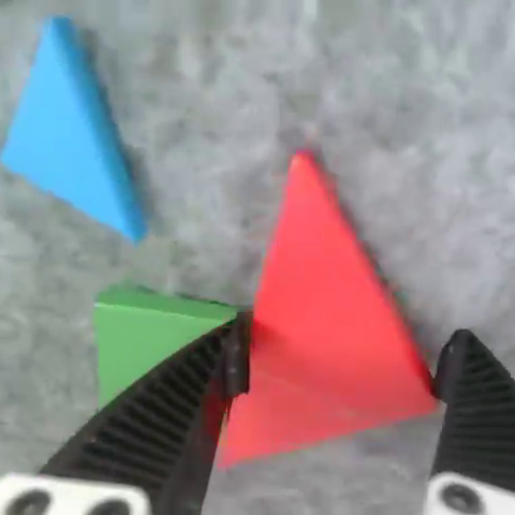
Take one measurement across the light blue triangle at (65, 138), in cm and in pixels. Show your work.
Physical span ≈ 2.7 cm
Edges: (1, 161), (113, 122)
Span in pixels = √((113 − 1)² + (161 − 122)²) = 119 px
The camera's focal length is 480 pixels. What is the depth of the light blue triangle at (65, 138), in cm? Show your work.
Distance = focal length × physical span / span in pixels = 480 × 2.7 / 119 = 10.9 cm
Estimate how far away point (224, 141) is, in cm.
11.0
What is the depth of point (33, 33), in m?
0.105
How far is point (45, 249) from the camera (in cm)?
12.8
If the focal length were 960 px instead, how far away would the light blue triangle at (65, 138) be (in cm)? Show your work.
Distance = focal length × physical span / span in pixels = 960 × 2.7 / 119 = 21.8 cm
